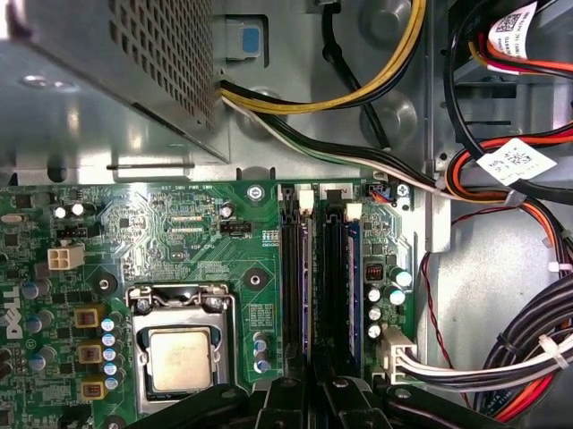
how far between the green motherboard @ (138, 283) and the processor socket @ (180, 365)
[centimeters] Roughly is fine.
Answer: 5 cm
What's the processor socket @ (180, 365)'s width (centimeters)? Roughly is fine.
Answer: 3 cm
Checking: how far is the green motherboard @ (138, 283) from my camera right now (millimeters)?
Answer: 176 mm
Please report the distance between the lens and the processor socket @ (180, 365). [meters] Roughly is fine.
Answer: 0.17 m
